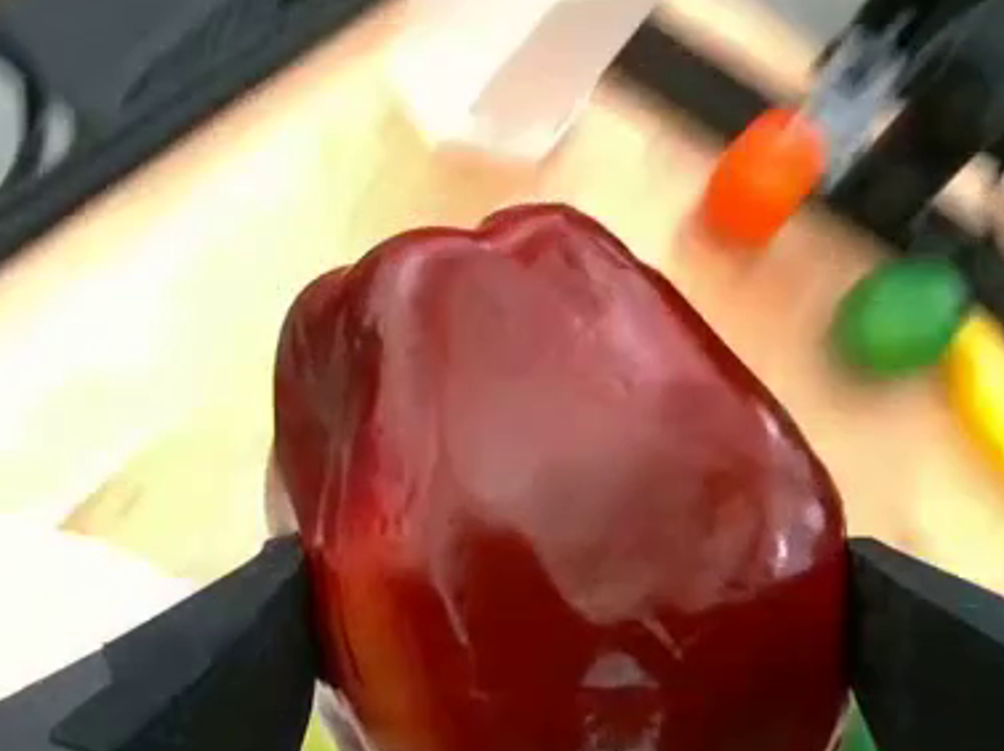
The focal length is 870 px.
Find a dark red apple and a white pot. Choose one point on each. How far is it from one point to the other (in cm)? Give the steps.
Dark red apple: at (557, 483), depth ≈ 8.4 cm
White pot: at (528, 9), depth ≈ 44.0 cm
Difference in the image plane ≈ 22.0 cm
Depth difference = 44.0 - 8.4 = 35.6 cm
Distance = sqrt(difference in the image plane^2 + depth difference^2) = sqrt(22.0^2 + 35.6^2) = 41.8 cm
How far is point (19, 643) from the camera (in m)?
0.33
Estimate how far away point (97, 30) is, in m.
1.57
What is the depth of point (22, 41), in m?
1.51
